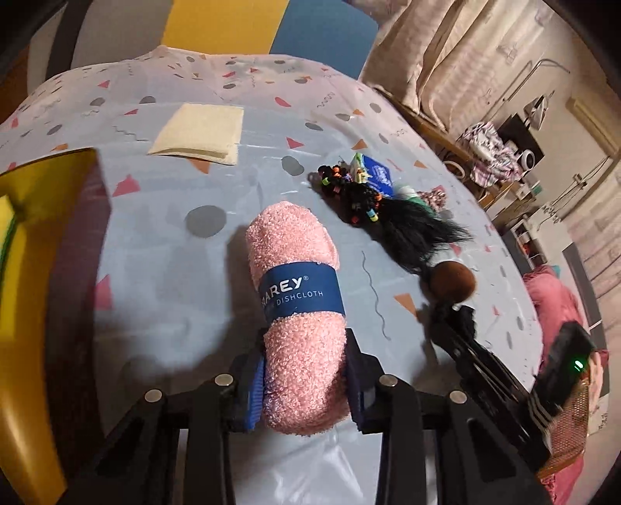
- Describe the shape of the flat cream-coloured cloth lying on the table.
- It is roughly square, with straight edges.
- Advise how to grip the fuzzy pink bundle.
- Close the jaws gently around its sides, since it is soft and will compress.
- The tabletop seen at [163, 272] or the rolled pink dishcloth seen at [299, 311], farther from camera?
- The tabletop, it's more distant.
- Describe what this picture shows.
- A black gripper is around a rolled pink dishcloth with a blue label on a table with a patterned cover, with a folded cream cloth, a black-haired brush-like item and other small objects nearby, and a second robot gripper on the right.
